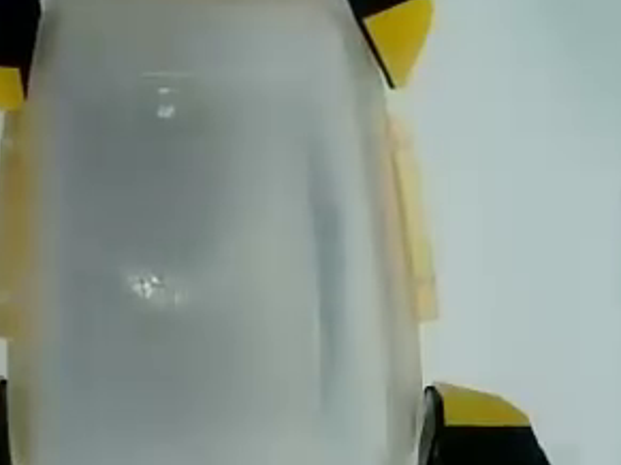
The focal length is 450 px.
**Calculate the distance from the spot at pixel column 282, row 359 to the spot at pixel column 259, row 286. Answer in mm. Return JSON.**
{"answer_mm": 28}

**Guess how far the spot at pixel column 506, row 73 is from the lens. Answer in mm. Return JSON.**
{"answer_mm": 261}

**How far into the scene is the spot at pixel column 430, row 340, counting from the camera, in mm? Return JSON.**
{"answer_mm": 202}

**Which of the two, the spot at pixel column 259, row 286 or the spot at pixel column 487, row 107, is further from the camera? Return JSON.**
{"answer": "spot at pixel column 487, row 107"}

**Distance of the spot at pixel column 532, row 122 from camera < 120 millimetres? Return JSON.**
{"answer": false}

**What depth would a depth sensor at the camera report for the spot at pixel column 158, row 378, in mm? Return JSON.**
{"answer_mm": 144}

